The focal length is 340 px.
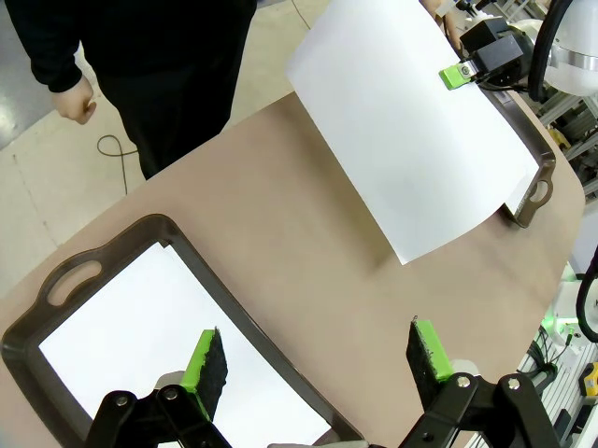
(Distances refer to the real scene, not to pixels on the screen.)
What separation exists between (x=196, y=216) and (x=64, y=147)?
1.300 meters

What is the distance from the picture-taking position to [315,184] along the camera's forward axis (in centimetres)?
46.1

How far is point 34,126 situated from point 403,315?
1.740m

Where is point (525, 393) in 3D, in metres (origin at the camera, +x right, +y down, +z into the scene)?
(0.068, 0.049, 0.075)

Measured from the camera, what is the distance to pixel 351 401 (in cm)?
38.5

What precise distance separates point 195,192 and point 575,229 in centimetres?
80.5

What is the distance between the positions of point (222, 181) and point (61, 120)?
1.407 m

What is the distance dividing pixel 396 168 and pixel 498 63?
0.164 m

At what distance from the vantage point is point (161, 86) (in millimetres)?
541

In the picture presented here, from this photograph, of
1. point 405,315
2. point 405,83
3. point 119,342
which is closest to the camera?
point 405,83

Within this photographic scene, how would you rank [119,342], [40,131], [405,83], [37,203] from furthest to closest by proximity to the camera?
[40,131]
[37,203]
[119,342]
[405,83]

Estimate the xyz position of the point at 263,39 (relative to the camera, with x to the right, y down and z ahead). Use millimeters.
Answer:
(-193, -1042, 1671)

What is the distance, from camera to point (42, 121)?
124.6 cm

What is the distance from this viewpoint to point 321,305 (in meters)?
0.413

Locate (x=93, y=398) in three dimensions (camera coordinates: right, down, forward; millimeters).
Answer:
(-235, 197, 304)

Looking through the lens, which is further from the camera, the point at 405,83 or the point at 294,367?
the point at 294,367

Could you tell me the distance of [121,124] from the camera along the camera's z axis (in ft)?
4.417

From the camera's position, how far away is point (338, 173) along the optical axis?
0.477 m

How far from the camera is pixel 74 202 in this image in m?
1.189

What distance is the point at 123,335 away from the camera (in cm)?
33.9

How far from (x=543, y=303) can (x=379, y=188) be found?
44.8 cm

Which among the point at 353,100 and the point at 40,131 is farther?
the point at 40,131

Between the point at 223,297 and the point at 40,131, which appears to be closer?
the point at 223,297
